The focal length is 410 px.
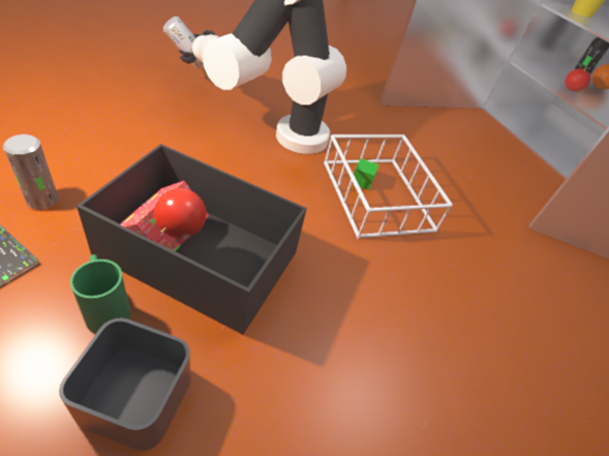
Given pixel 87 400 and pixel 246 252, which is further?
pixel 246 252

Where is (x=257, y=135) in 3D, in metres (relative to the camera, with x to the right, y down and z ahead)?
(-0.117, -0.231, 1.032)

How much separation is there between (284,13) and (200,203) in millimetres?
456

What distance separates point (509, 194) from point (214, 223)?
73.4cm

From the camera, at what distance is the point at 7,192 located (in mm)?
768

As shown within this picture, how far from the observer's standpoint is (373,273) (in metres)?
0.790

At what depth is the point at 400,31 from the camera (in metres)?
1.719

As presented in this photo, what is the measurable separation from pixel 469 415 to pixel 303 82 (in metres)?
0.700

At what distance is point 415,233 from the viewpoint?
88.0 cm

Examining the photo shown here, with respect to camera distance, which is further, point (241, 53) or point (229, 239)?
point (241, 53)

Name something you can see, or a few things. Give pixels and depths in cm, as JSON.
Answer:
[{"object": "can", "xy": [181, 37], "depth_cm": 106.3}, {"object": "mug", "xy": [97, 283], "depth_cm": 61.7}, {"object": "bin", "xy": [128, 384], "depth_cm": 57.2}]

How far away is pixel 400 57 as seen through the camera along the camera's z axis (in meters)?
1.140

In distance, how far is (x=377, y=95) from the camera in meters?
1.291

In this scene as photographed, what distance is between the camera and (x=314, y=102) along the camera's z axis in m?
0.941

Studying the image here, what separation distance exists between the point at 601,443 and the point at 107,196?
2.821 ft

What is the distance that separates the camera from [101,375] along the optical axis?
57.3 cm

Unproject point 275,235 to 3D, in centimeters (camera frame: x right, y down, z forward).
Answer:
(-5.4, 1.3, 77.6)
